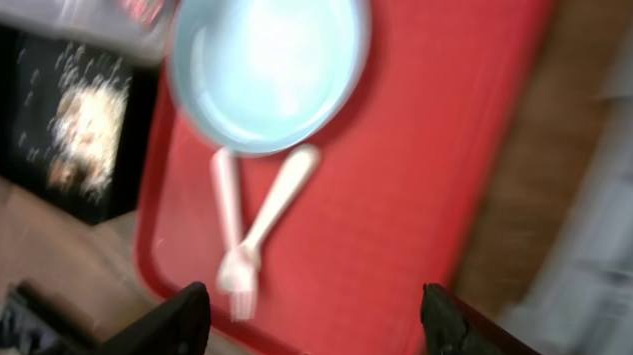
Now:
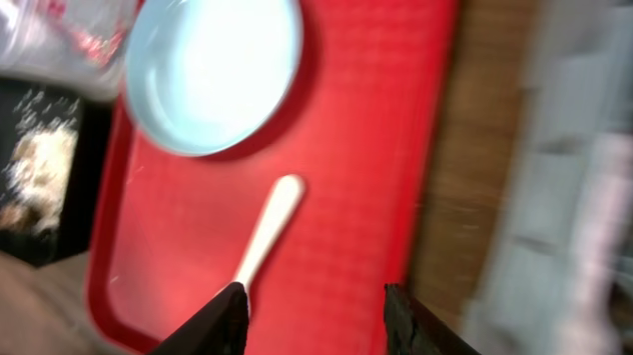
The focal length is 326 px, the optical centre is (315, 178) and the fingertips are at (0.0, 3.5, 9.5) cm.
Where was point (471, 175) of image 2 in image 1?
[538, 183]
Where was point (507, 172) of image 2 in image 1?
[579, 184]
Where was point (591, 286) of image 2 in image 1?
out of view
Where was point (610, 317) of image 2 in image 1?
out of view
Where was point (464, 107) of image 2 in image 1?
[541, 110]
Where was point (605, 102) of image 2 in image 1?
out of view
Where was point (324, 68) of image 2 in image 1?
[386, 69]
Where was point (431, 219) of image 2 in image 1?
[485, 223]
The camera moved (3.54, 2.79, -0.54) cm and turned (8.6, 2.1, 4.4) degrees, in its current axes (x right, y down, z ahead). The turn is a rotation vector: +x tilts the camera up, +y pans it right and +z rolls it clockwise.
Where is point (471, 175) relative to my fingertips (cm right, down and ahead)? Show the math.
Same point in image 1: (538, 183)
Lens distortion: small
With the camera's turn undone = (538, 183) rotated by (-8.6, -2.1, -4.4) degrees = (524, 215)
Parallax in x = 524 - 471 = 53 px
Pixels from centre = 524 - 315 = 209 px
Depth = (focal length * move right - pixels from centre * move ahead) / parallax = (326 * 3.54 - 209 * (-0.54)) / 53 = (1154.04 - (-112.86)) / 53 = 1266.9 / 53 = 23.9 cm
Right of the camera = (x - centre x) * depth / focal length = (471 - 315) * 23.9 / 326 = 11.4 cm
Down from the camera = (y - centre y) * depth / focal length = (175 - 178) * 23.9 / 326 = -0.2 cm
Offset = (right, down, depth) - fingertips = (11.4, -0.2, 23.9) - (0.0, 3.5, 9.5) = (11.4, -3.7, 14.4) cm
Between the fingers? no
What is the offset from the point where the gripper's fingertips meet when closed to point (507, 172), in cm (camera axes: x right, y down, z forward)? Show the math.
Same point in image 1: (579, 184)
Lens distortion: small
With the camera's turn undone = (579, 184) rotated by (-8.6, -2.1, -4.4) degrees = (564, 213)
Parallax in x = 564 - 507 = 57 px
Pixels from centre = 564 - 315 = 249 px
Depth = (focal length * move right - pixels from centre * move ahead) / parallax = (326 * 3.54 - 249 * (-0.54)) / 57 = (1154.04 - (-134.46)) / 57 = 1288.5 / 57 = 22.6 cm
Right of the camera = (x - centre x) * depth / focal length = (507 - 315) * 22.6 / 326 = 13.3 cm
Down from the camera = (y - centre y) * depth / focal length = (172 - 178) * 22.6 / 326 = -0.4 cm
Offset = (right, down, depth) - fingertips = (13.3, -0.4, 22.6) - (0.0, 3.5, 9.5) = (13.3, -3.9, 13.1) cm
Between the fingers? no
